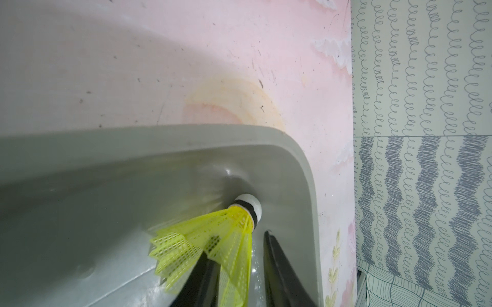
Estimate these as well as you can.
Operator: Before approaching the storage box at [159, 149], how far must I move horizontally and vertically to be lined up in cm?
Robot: Left: 2.4 centimetres; up: 6.5 centimetres.
